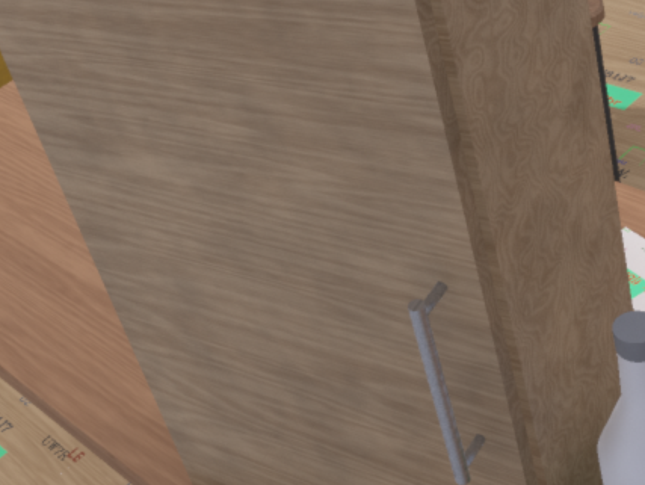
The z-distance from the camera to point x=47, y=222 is 1.657 m.
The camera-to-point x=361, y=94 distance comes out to 0.754 m.
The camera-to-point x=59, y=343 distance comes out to 1.457 m.
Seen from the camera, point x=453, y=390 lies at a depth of 0.896 m.
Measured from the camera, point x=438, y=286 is 0.824 m away.
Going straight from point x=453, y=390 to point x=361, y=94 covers 0.245 m.
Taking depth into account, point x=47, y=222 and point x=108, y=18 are 0.853 m apart.
